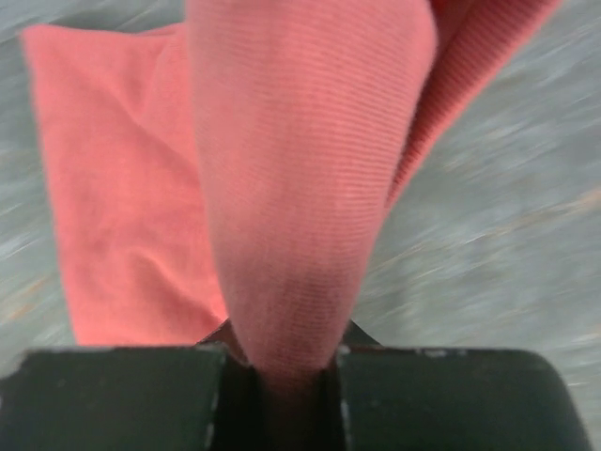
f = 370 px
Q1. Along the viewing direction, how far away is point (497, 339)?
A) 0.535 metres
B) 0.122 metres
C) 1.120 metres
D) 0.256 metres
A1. D) 0.256 metres

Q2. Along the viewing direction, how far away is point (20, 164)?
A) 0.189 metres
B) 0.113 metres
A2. A) 0.189 metres

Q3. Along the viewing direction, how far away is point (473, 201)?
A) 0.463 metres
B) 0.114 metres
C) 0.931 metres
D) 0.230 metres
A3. D) 0.230 metres

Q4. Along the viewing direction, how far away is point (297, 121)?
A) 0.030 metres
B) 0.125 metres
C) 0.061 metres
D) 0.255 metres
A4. C) 0.061 metres

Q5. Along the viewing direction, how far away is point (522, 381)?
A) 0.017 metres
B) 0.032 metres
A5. B) 0.032 metres

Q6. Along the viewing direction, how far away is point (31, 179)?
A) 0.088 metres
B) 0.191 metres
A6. B) 0.191 metres

